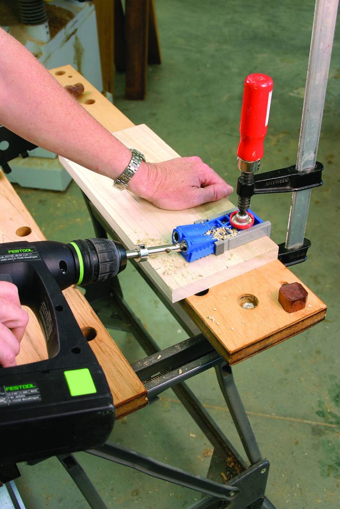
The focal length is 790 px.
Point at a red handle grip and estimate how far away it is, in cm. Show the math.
Pixel: (255, 117)
Opposite edges: (249, 160), (260, 75)
Apparent size = sqrt((260 - 249)^2 + (160 - 75)^2) = 86 px
True size: about 11.0 cm
Depth = focal length * true size / apparent size = 790 * 11.0 / 86 = 101.0 cm
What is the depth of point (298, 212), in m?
1.18
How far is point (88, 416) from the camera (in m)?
0.87
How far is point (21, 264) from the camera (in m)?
0.99
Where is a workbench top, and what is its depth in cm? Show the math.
Pixel: (199, 273)
Opposite edges: (52, 69), (277, 342)
Apparent size = sqrt((277 - 52)^2 + (342 - 69)^2) = 354 px
True size: about 50.3 cm
Depth = focal length * true size / apparent size = 790 * 50.3 / 354 = 112.3 cm
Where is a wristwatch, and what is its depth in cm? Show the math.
Pixel: (129, 170)
Opposite edges: (118, 188), (141, 152)
Apparent size = sqrt((141 - 118)^2 + (188 - 152)^2) = 43 px
True size: about 6.6 cm
Depth = focal length * true size / apparent size = 790 * 6.6 / 43 = 121.3 cm
